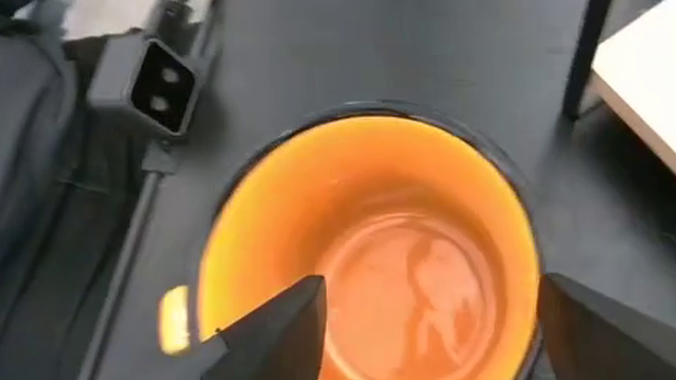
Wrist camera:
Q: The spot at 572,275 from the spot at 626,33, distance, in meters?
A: My estimate is 0.103m.
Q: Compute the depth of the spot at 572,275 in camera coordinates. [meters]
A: I'd estimate 0.199m.
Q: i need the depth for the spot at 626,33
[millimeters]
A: Somewhere near 180mm.
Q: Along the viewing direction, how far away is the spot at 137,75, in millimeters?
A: Close to 252mm.
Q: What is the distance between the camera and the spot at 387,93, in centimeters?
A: 25.6cm, roughly.
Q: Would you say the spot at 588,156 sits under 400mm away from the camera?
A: Yep
